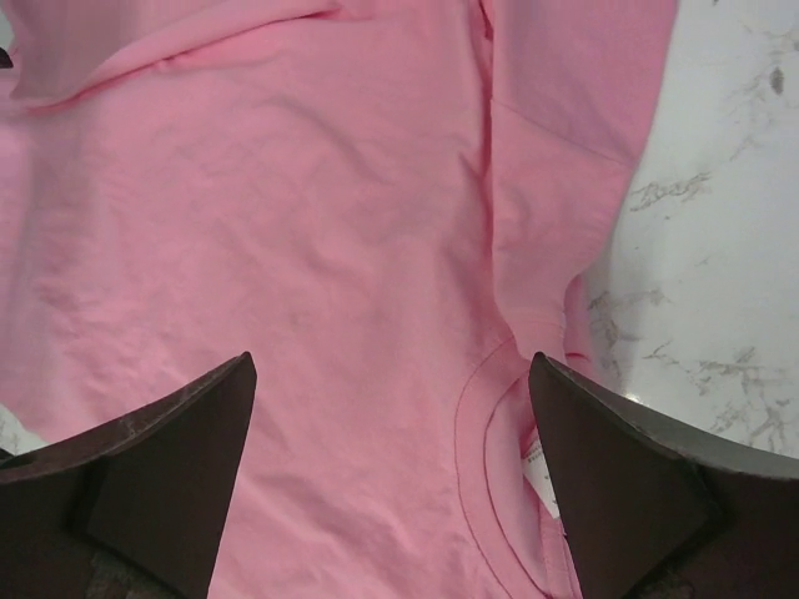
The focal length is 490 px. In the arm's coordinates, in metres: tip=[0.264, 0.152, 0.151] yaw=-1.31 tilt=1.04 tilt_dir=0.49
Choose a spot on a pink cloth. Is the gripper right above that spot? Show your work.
Pink cloth: at (365, 194)
Spot straight below the gripper: (472, 367)
Error right in the picture ≈ -0.070 m
Error up in the picture ≈ 0.110 m
Picture right, in the arm's axes = (cos(yaw), sin(yaw)) = (cos(-1.31), sin(-1.31)) = (0.258, -0.966)
Picture up, in the arm's axes = (-sin(yaw), cos(yaw)) = (0.966, 0.258)
Move = error right · picture right + error up · picture up = -0.070 · (0.258, -0.966) + 0.110 · (0.966, 0.258) = (0.088, 0.096) m
Target = tip + move = (0.264, 0.152) + (0.088, 0.096) = (0.352, 0.248) m
Distance to move = √(0.088² + 0.096²) = 0.130 m
Lined up (within 0.02 m)? 0.130 ≥ 0.02, so no
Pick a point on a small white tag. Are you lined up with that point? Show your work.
Small white tag: at (533, 464)
Spot straight below the gripper: (472, 367)
Error right in the picture ≈ 0.028 m
Error up in the picture ≈ -0.052 m
Picture right, in the arm's axes = (cos(yaw), sin(yaw)) = (cos(-1.31), sin(-1.31)) = (0.258, -0.966)
Picture up, in the arm's axes = (-sin(yaw), cos(yaw)) = (0.966, 0.258)
Move = error right · picture right + error up · picture up = 0.028 · (0.258, -0.966) + (-0.052) · (0.966, 0.258) = (-0.043, -0.040) m
Target = tip + move = (0.264, 0.152) + (-0.043, -0.040) = (0.221, 0.112) m
Distance to move = √((-0.043)² + (-0.040)²) = 0.059 m
Lined up (within 0.02 m)? 0.059 ≥ 0.02, so no
